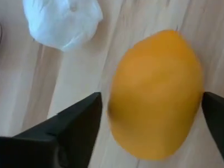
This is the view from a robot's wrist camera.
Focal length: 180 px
Input: How should the TCP move, along its own three axes, to reach the orange-yellow round fruit located at x=156, y=96 in metres?
Output: 0.001 to the right, 0.011 up and 0.015 back
Input: Which side of the fingers is the white garlic bulb located at x=62, y=7 on, and how far over in metres?
Output: 0.060 to the left
Input: How much further along its pointing direction must the tool tip go to reach the level of the white garlic bulb located at x=62, y=7 in metres? Number only.
Output: 0.030
Input: Vertically, in the gripper's view, how far is the white garlic bulb located at x=62, y=7 from the jaws' center line in metres?
Output: 0.054 up
